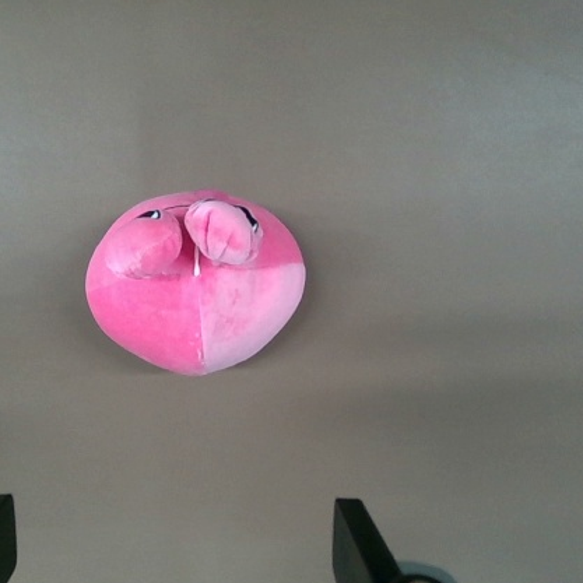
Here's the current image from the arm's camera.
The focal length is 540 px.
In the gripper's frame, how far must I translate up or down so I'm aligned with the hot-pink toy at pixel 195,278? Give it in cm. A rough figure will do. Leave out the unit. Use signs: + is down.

-6

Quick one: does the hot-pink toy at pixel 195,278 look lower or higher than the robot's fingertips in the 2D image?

higher

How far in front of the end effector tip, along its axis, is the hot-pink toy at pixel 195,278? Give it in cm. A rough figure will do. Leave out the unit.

24

